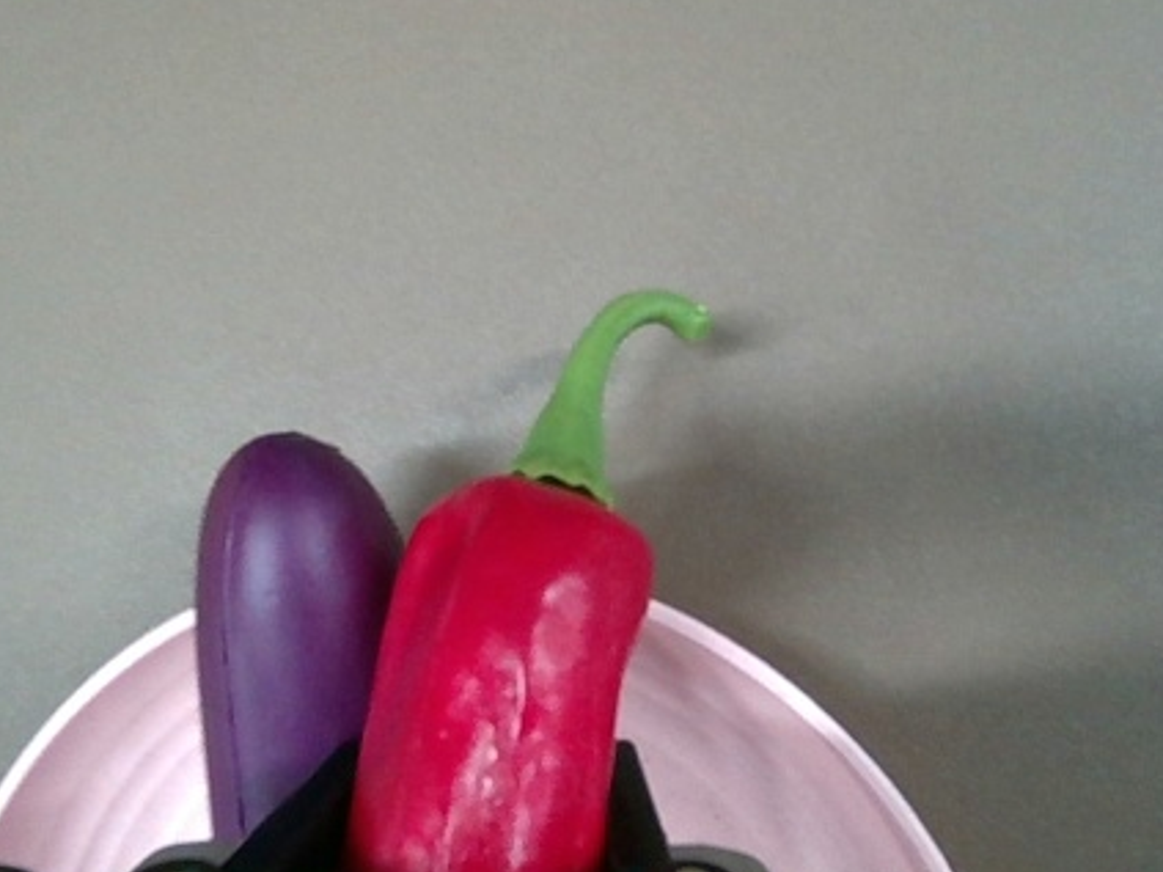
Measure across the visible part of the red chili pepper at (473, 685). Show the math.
Physical size ≈ 3.1 cm
Endpoints: (376, 670), (618, 709)
Size in pixels = √((618 − 376)² + (709 − 670)²) = 245 px
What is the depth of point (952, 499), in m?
0.20
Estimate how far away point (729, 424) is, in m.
0.21
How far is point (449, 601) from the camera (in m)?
0.13
